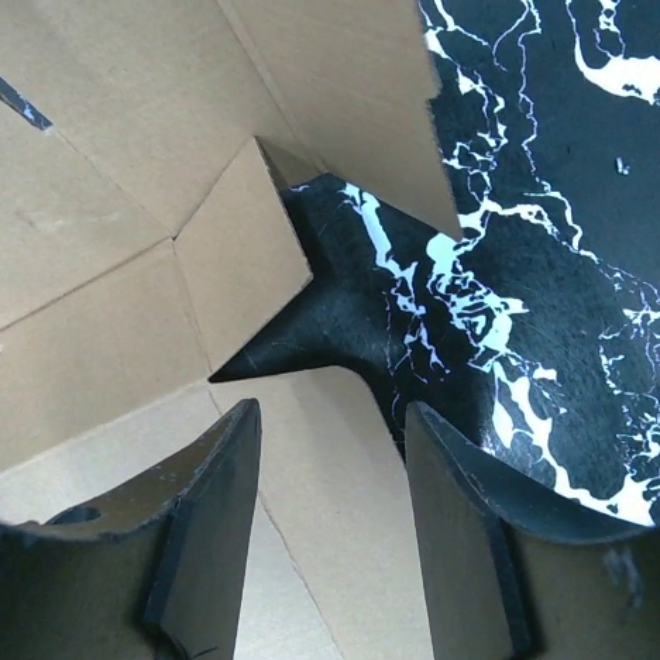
**Question:** How much approach distance remains between the fingertips and the box located at x=89, y=243 (centimeters)?
**Answer:** 7.3cm

**Question:** Relative to my fingertips, how far to the side is the box located at x=89, y=243 (centimeters)?
**Answer:** 8.7cm to the left

